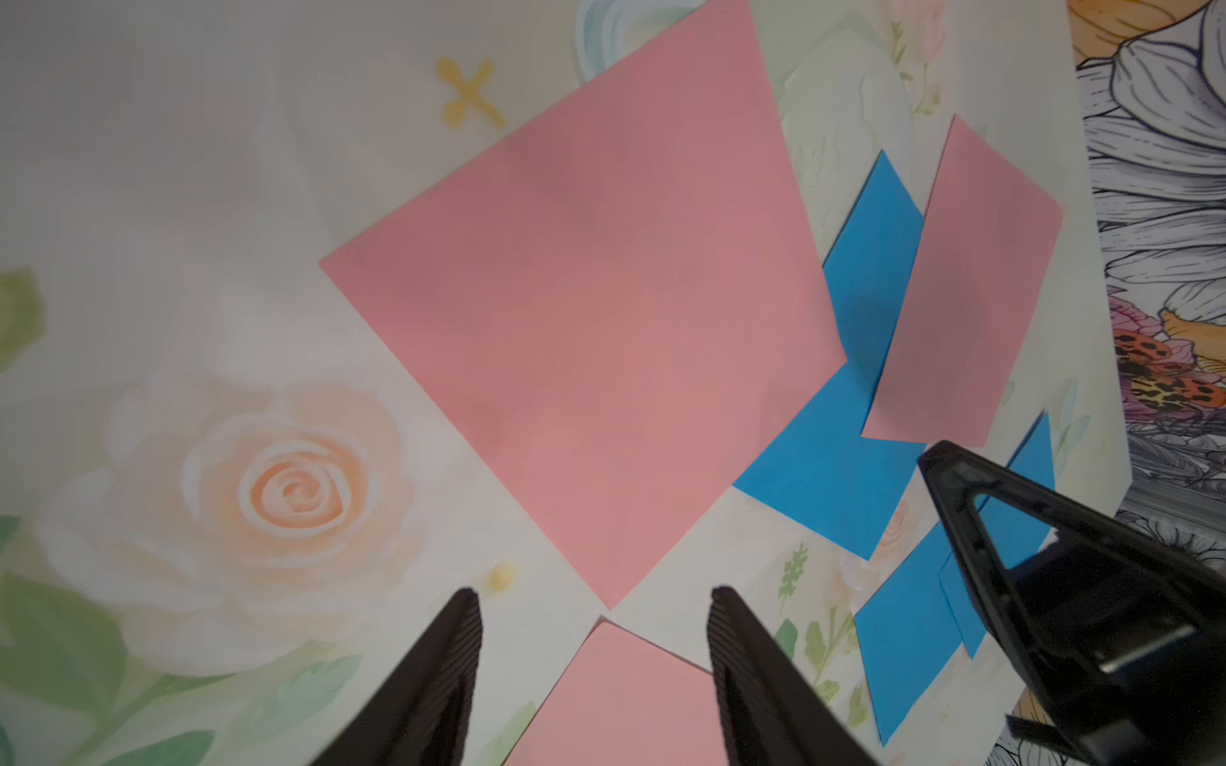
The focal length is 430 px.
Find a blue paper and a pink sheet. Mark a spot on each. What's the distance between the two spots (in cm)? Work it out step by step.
Blue paper: at (827, 477), depth ≈ 26.2 cm
Pink sheet: at (594, 296), depth ≈ 16.7 cm
Difference across the image ≈ 16.6 cm
Depth difference = 26.2 - 16.7 = 9.5 cm
Distance = √(difference across the image² + depth difference²) = √(16.6² + 9.5²) = 19.1 cm
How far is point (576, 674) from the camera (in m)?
0.20
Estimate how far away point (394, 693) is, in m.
0.07
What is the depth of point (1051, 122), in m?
0.29
